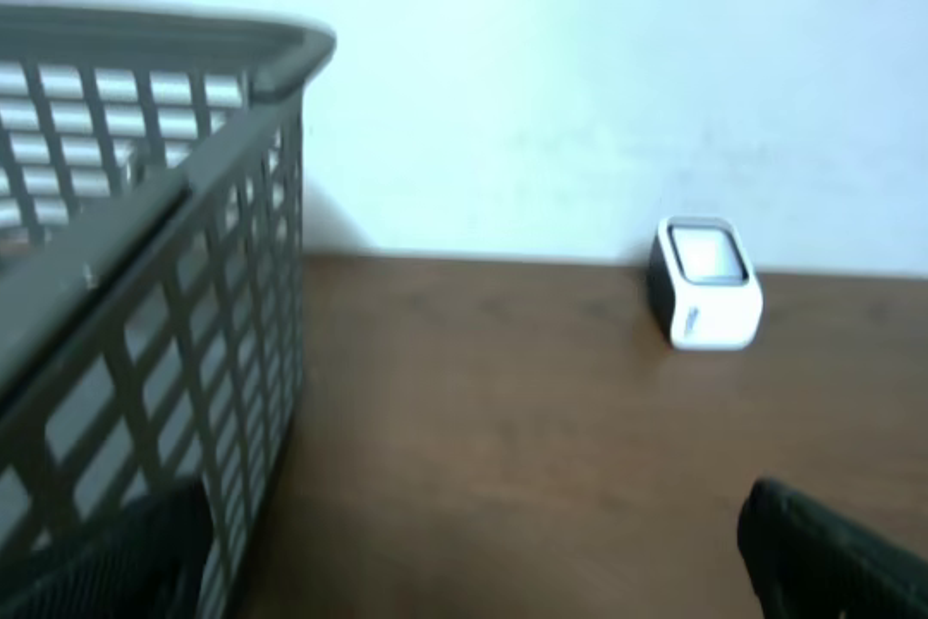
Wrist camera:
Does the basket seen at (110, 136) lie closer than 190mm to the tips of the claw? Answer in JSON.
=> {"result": false}
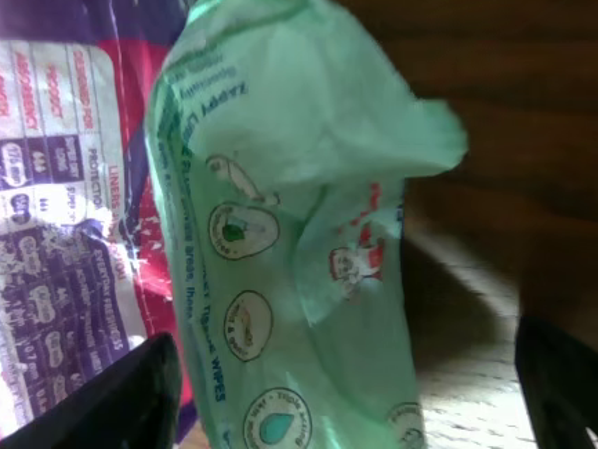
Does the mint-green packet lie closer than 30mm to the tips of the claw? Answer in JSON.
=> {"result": false}
